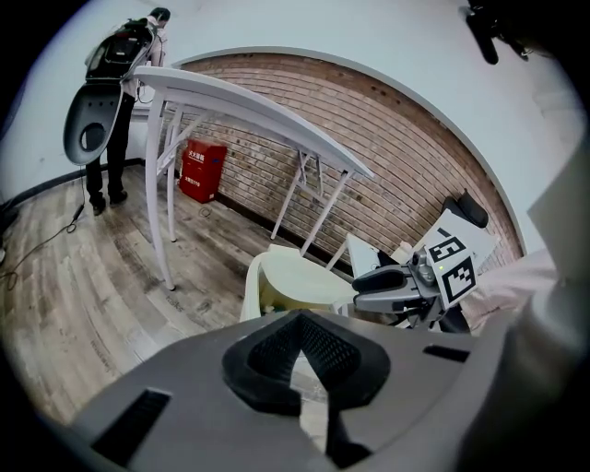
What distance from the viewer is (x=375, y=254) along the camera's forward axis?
663 mm

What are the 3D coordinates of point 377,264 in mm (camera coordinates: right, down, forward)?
(372, 121, 584)

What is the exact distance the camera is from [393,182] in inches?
32.55

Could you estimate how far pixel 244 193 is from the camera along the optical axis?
3.895 ft

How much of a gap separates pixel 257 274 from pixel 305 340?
0.864 feet

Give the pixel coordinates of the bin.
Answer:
[288, 282]

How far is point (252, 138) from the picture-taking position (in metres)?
0.969

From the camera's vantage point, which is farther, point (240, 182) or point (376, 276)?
point (240, 182)

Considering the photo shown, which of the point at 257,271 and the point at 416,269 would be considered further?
the point at 257,271

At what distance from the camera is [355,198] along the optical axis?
0.954m

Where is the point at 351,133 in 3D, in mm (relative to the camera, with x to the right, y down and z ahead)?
(374, -716, 780)

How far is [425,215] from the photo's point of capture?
0.829 m

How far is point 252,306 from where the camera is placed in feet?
0.845

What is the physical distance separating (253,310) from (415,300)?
10.92 inches

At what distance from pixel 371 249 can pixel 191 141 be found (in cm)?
163.2

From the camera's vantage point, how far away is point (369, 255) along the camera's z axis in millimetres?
623

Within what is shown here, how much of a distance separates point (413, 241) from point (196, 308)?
4.853 feet

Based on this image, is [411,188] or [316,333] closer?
[316,333]
